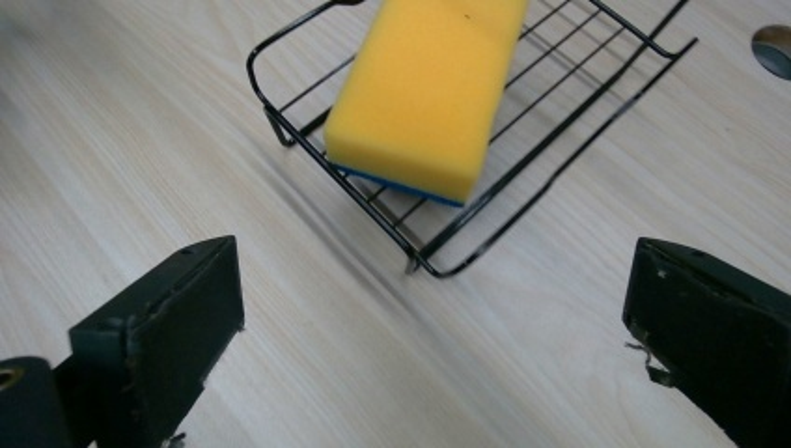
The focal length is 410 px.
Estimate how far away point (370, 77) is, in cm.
18.3
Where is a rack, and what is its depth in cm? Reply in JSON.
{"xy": [582, 47], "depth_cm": 27.9}
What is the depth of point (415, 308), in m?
0.214
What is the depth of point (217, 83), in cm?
26.3
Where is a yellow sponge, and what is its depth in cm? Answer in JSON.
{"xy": [407, 129], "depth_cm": 17.4}
